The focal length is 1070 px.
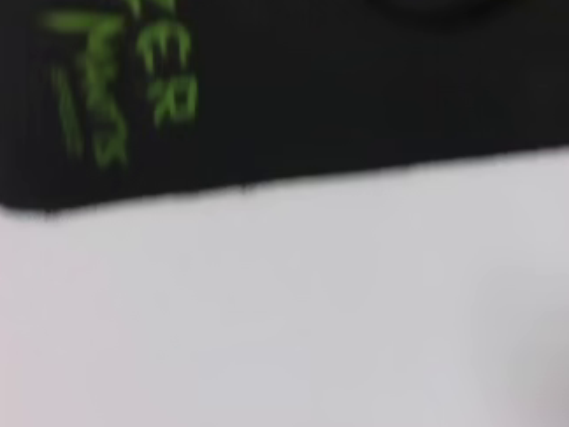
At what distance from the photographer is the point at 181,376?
315mm

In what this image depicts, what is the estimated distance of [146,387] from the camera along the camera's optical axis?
31.6cm

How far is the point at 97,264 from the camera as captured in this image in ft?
1.00

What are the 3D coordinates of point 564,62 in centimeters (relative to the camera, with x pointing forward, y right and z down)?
(28.5, 7.5, -4.0)

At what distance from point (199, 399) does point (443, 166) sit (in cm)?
10.0

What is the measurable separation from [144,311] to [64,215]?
0.04 metres

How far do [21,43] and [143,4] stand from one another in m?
0.03

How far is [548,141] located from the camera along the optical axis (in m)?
0.29

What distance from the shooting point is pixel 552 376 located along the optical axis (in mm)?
313

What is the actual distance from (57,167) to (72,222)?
16mm

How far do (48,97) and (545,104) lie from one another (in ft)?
0.44

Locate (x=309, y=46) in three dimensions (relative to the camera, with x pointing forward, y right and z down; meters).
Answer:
(0.284, 0.007, -0.044)

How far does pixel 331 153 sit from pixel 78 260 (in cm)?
7.8

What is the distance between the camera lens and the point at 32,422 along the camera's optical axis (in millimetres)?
320

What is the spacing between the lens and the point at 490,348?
0.31 m

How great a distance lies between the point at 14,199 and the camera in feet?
0.99

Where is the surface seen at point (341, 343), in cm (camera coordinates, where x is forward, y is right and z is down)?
(31.1, 1.7, 3.8)

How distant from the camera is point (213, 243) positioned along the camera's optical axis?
0.995 feet
